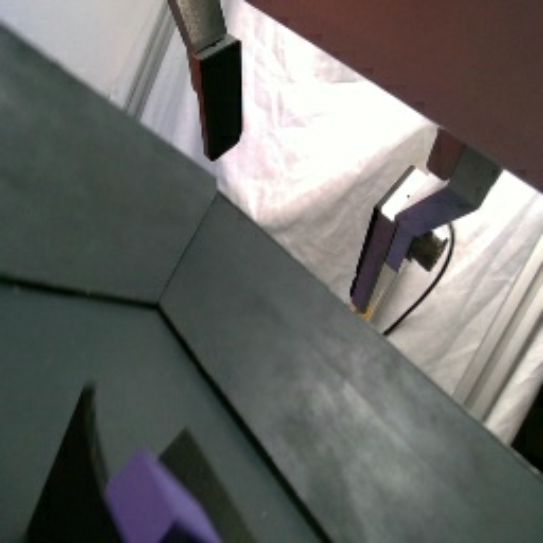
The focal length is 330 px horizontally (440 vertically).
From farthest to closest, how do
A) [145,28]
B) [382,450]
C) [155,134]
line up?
[145,28]
[155,134]
[382,450]

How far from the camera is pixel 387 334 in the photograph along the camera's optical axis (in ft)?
1.775

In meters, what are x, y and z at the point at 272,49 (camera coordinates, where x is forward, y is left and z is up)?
(0.746, -0.017, 0.379)

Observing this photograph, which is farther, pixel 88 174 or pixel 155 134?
pixel 155 134

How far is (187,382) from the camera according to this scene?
39.1cm

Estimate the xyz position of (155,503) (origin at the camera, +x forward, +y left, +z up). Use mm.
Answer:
(143, 47, -75)

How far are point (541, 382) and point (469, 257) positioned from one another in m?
0.151

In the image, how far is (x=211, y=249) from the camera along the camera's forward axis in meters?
0.540

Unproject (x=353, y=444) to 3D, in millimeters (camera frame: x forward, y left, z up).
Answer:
(368, -98, -142)

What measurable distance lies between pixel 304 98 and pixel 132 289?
45.4cm

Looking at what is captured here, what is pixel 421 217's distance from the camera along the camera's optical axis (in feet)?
0.441

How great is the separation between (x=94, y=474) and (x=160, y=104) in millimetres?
868

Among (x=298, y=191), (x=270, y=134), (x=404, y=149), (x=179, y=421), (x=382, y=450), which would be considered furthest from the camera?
(x=270, y=134)

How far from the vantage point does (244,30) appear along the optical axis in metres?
0.794

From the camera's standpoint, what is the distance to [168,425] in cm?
31.7

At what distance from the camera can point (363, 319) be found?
1.524 feet

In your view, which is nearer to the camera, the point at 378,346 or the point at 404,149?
the point at 378,346

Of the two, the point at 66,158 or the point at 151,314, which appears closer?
the point at 66,158

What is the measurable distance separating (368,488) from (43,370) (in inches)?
12.54

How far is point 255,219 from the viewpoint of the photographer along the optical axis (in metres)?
0.649

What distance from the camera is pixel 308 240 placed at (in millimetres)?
608

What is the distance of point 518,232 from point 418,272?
0.453 feet

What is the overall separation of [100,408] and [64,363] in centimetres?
4.8
